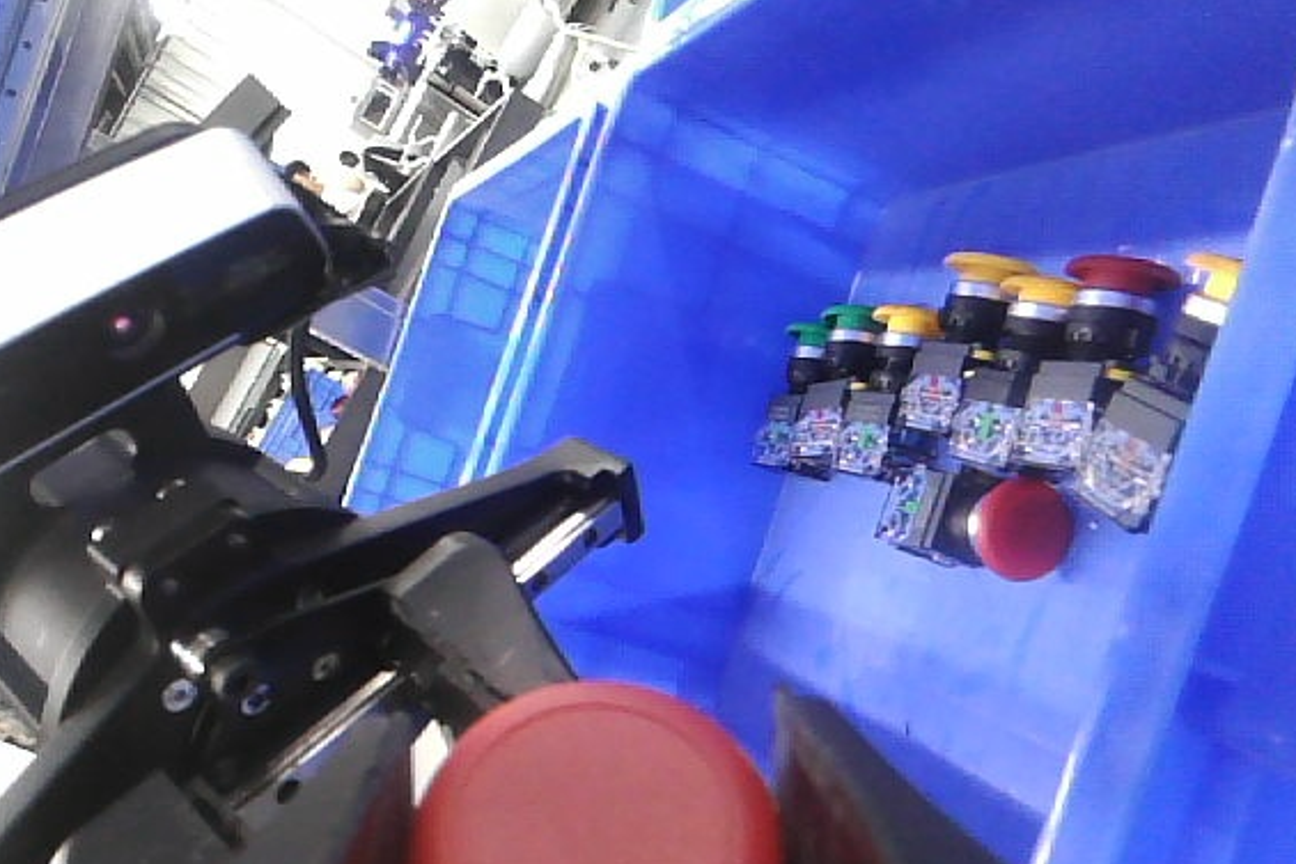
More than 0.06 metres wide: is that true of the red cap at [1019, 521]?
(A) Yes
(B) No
B
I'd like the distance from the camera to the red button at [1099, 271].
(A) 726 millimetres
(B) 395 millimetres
B
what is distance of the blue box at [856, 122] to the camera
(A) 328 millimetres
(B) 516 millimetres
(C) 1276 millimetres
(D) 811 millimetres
B
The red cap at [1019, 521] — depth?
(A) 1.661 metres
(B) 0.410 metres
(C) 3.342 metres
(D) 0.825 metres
B
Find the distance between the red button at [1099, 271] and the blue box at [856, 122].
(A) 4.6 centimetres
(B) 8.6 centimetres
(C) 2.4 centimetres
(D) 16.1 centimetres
D
